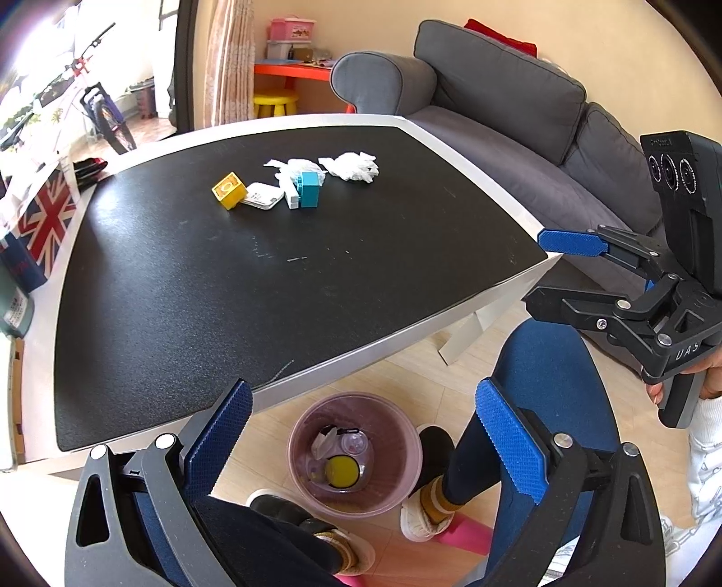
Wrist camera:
Looking at this photo, what's the depth of the teal block? In mm, please.
About 281 millimeters.
Compute the norm of the vector from pixel (251, 508) to pixel (324, 508). In mm, please.
About 233 millimeters.
Locate a grey sofa with one point.
(519, 117)
Is there a yellow block in view?
Yes.
Seen from the camera, which is farther off, pixel (222, 426) or pixel (192, 347)?
Pixel (192, 347).
